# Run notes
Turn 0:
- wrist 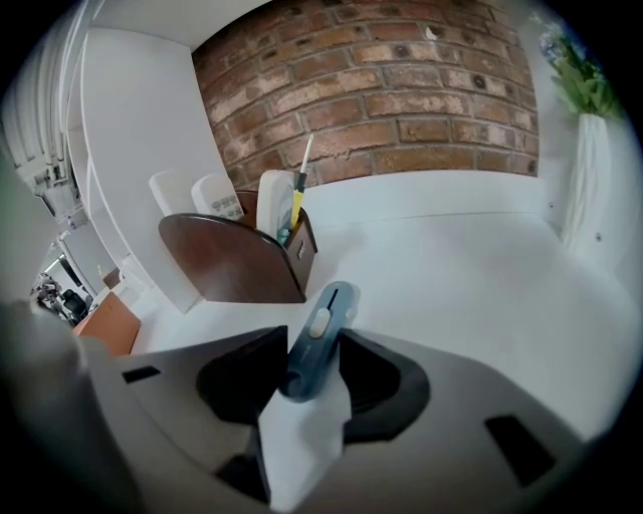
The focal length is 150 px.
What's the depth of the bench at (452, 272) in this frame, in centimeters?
13.4 cm
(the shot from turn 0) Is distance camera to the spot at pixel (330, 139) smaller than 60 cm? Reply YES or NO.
YES
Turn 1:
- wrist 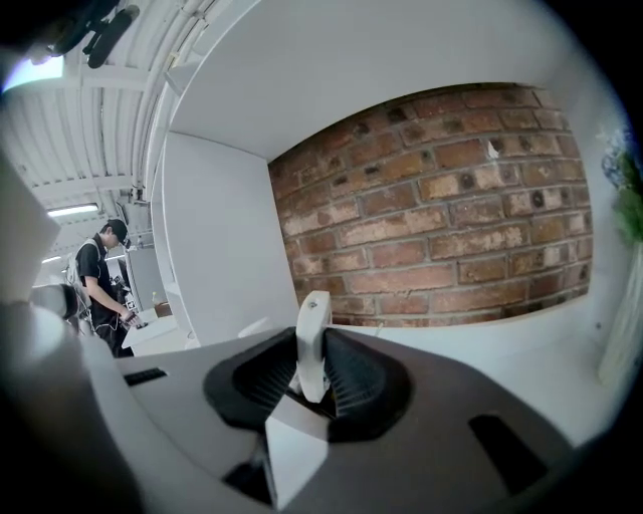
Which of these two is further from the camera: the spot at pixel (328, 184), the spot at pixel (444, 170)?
the spot at pixel (328, 184)
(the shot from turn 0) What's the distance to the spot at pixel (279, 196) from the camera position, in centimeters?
11.5 cm
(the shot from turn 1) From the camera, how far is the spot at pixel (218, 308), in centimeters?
20.0 cm
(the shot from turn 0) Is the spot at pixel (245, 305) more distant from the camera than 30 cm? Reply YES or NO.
NO
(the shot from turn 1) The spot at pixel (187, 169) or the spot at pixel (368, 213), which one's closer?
the spot at pixel (187, 169)
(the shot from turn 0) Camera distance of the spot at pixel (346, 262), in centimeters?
19.3 cm
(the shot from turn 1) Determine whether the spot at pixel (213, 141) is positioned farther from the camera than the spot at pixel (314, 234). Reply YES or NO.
NO
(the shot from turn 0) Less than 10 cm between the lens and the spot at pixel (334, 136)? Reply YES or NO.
NO
